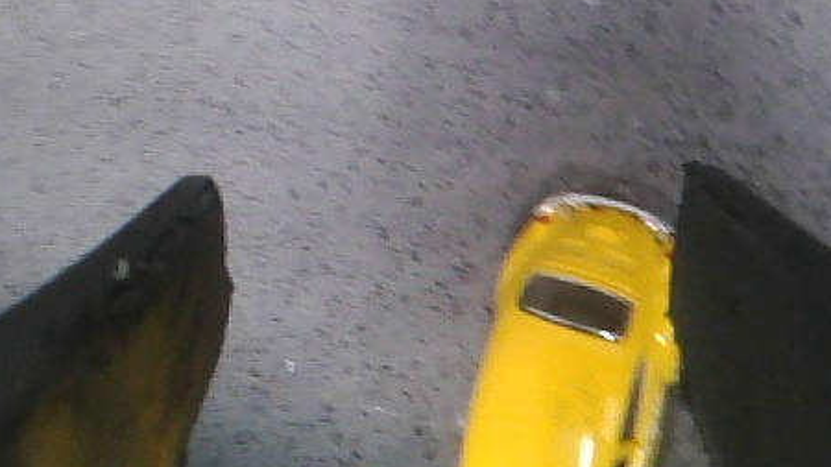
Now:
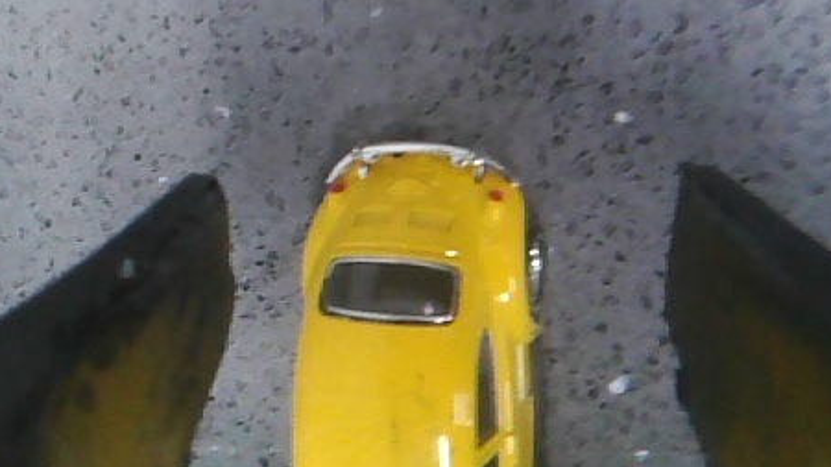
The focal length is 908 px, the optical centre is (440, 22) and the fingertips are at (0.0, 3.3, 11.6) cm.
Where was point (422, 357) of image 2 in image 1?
[593, 361]
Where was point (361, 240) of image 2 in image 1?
[558, 263]
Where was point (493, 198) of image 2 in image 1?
[668, 259]
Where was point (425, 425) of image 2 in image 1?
[584, 413]
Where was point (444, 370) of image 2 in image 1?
[606, 376]
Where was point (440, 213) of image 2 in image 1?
[625, 258]
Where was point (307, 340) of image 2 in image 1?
[500, 328]
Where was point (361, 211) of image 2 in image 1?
[560, 241]
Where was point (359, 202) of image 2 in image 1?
[560, 233]
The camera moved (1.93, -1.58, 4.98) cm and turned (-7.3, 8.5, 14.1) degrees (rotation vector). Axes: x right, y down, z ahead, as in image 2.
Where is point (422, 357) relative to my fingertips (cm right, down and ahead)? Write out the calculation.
In image 1: (593, 361)
Lens distortion: small
Without the rotation = (593, 361) rotated by (7.3, -8.5, -14.1) degrees = (515, 202)
Disparity in y = 202 - 357 = -155 px
Pixels from centre = 202 - 22 = 180 px
Depth = (focal length * move down - pixels from centre * move ahead) / disparity = (908 * (-1.58) - 180 * 4.98) / (-155) = (-1434.64 - 896.4) / (-155) = -2331.04 / (-155) = 15.0 cm
Right of the camera = (x - centre x) * depth / focal length = (422 - 440) * 15.0 / 908 = -0.3 cm
Down from the camera = (y - centre y) * depth / focal length = (357 - 22) * 15.0 / 908 = 5.5 cm
From the fingertips = (right, down, depth) - fingertips = (-0.3, 5.5, 15.0) - (0.0, 3.3, 11.6) = (-0.3, 2.2, 3.4) cm
Between the fingers? no
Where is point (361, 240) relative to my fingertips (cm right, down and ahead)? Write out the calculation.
In image 1: (558, 263)
Lens distortion: small
Without the rotation = (558, 263) rotated by (7.3, -8.5, -14.1) degrees = (462, 123)
Disparity in y = 123 - 240 = -117 px
Pixels from centre = 123 - 22 = 101 px
Depth = (focal length * move down - pixels from centre * move ahead) / disparity = (908 * (-1.58) - 101 * 4.98) / (-117) = (-1434.64 - 502.98) / (-117) = -1937.62 / (-117) = 16.6 cm
Right of the camera = (x - centre x) * depth / focal length = (361 - 440) * 16.6 / 908 = -1.4 cm
Down from the camera = (y - centre y) * depth / focal length = (240 - 22) * 16.6 / 908 = 4.0 cm
From the fingertips = (right, down, depth) - fingertips = (-1.4, 4.0, 16.6) - (0.0, 3.3, 11.6) = (-1.4, 0.7, 5.0) cm
Between the fingers? no
